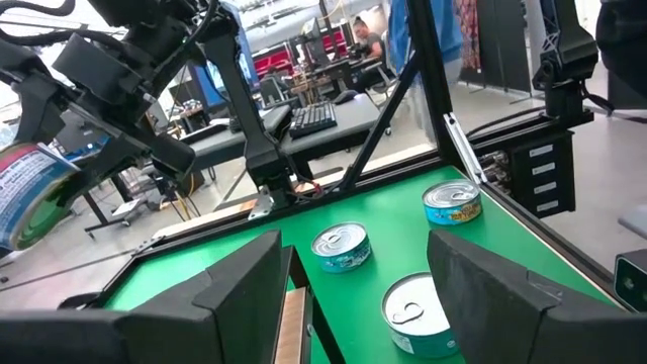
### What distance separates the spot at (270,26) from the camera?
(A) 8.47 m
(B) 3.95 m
B

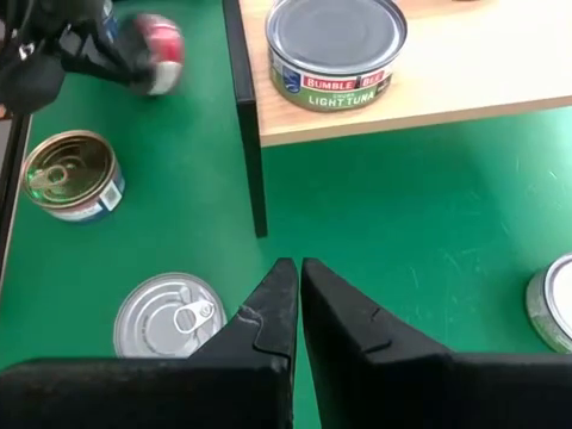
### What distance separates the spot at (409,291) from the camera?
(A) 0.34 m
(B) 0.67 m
A

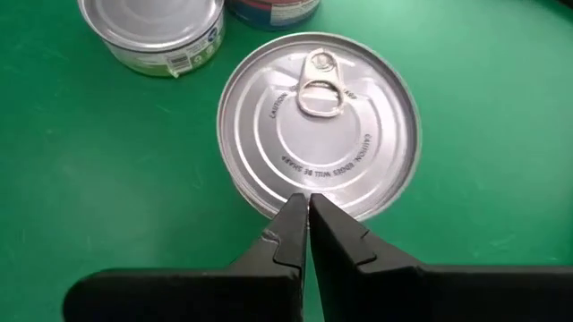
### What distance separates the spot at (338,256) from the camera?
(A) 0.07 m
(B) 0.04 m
A

